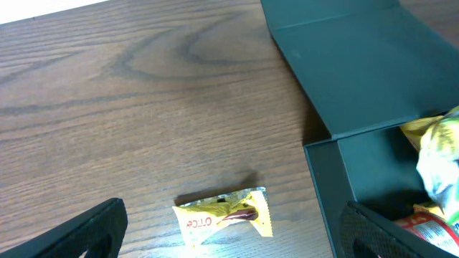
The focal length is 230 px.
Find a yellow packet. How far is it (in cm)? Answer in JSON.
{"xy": [206, 215], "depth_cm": 25.1}
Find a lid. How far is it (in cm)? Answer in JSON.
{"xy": [375, 64], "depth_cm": 27.1}
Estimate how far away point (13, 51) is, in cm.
30.2
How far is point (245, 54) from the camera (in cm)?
31.9
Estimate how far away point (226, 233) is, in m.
0.284
